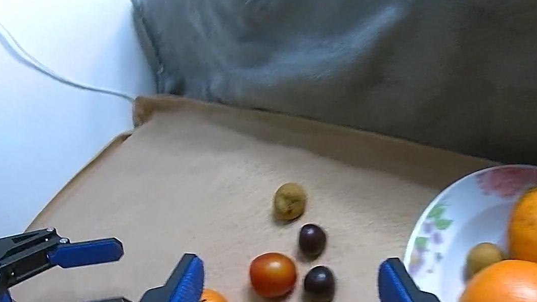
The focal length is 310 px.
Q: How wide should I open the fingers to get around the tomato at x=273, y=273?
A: 1.3 inches
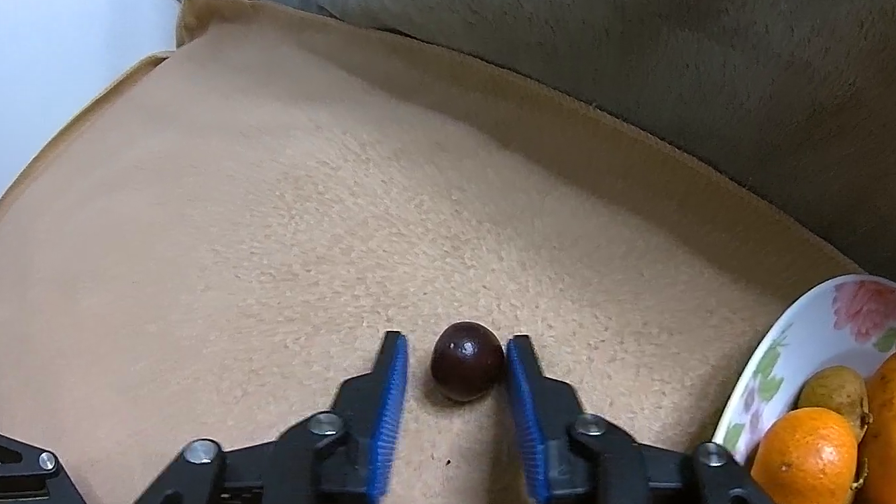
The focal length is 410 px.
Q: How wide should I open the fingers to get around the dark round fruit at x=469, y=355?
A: 0.9 inches
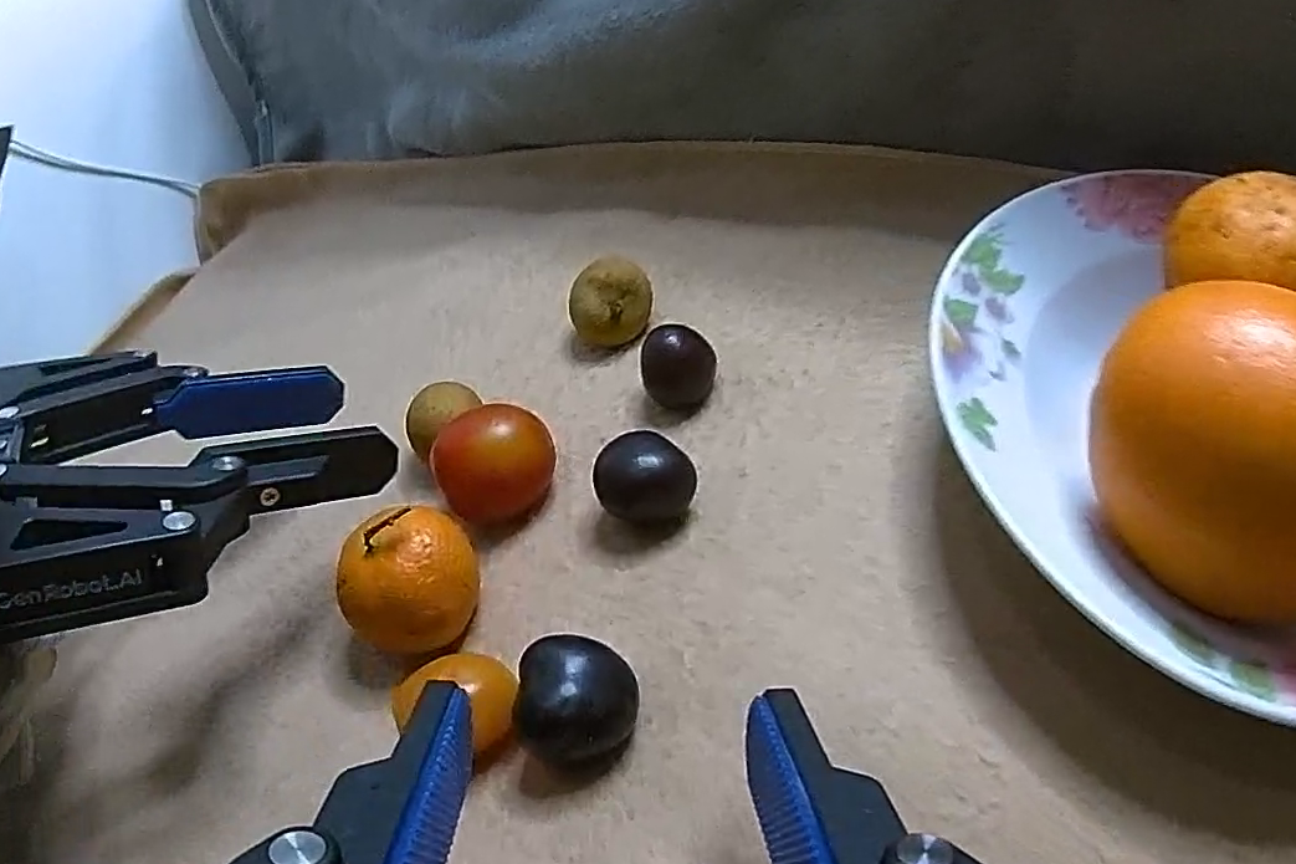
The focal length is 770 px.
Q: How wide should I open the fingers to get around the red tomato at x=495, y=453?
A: 1.3 inches
